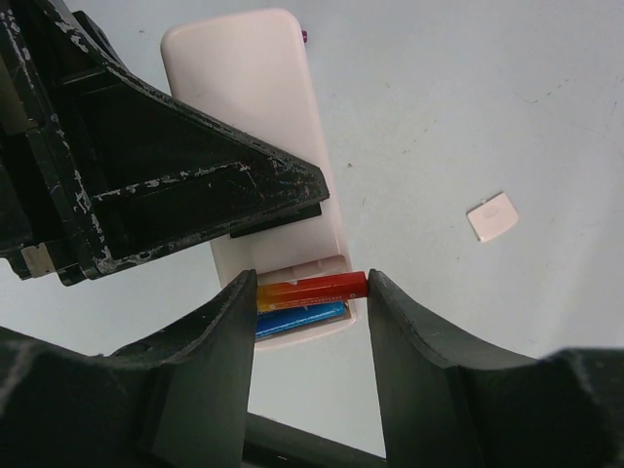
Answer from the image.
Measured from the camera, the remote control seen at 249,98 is 145 millimeters away.
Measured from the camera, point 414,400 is 78 millimeters away.
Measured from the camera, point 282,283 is 144 millimeters away.
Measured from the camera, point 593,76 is 400 millimeters away.
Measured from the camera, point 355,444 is 370 millimeters away.
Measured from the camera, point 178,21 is 331 millimeters away.
